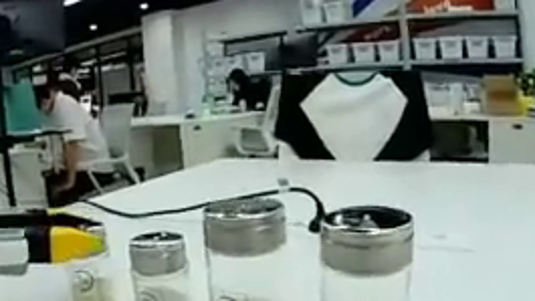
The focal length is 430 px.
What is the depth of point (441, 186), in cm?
74.2
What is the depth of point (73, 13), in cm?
541.1
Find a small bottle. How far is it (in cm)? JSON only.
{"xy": [158, 253], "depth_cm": 31.3}
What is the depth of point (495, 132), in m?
2.278
